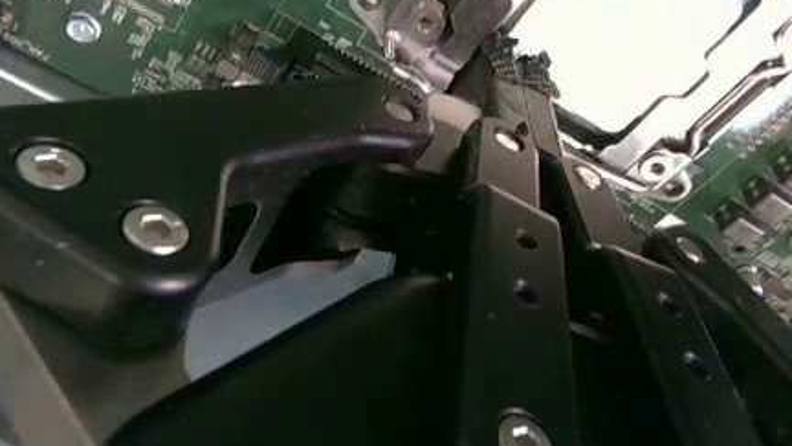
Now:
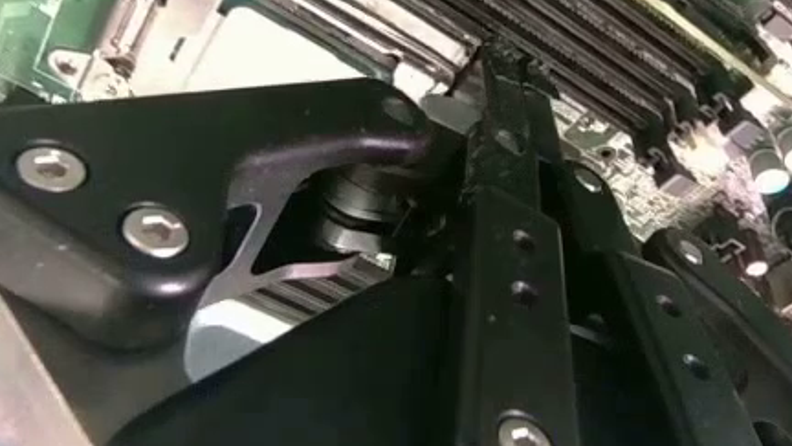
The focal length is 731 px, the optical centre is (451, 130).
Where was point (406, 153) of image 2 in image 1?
on the gripper
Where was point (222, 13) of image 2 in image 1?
out of view
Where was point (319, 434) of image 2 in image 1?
on the gripper
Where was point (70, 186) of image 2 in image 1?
on the gripper
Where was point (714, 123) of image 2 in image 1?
out of view
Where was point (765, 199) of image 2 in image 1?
out of view
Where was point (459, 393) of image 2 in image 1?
on the gripper
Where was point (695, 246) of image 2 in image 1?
on the gripper
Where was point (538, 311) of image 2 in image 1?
on the gripper
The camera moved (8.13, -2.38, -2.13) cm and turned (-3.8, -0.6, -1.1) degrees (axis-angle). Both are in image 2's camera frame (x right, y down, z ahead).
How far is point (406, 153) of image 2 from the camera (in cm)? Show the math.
Same point in image 1: it moves with the camera, so can't triangulate
Estimated depth: about 10.6 cm
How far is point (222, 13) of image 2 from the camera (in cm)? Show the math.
Same point in image 1: out of view, so can't triangulate
Estimated depth: about 16.3 cm
